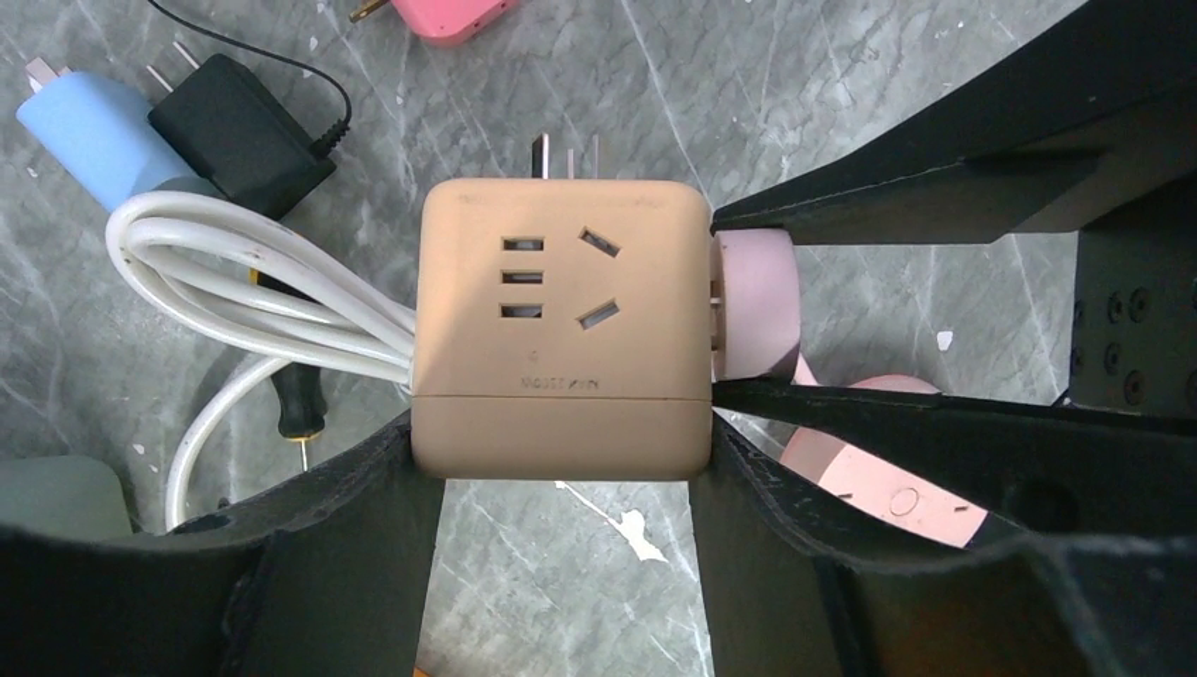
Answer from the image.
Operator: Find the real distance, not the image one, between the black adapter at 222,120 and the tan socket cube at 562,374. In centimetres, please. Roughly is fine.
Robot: roughly 18 centimetres
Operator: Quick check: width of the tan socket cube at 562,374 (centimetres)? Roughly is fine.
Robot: roughly 5 centimetres
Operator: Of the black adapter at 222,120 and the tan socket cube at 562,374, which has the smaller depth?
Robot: the tan socket cube
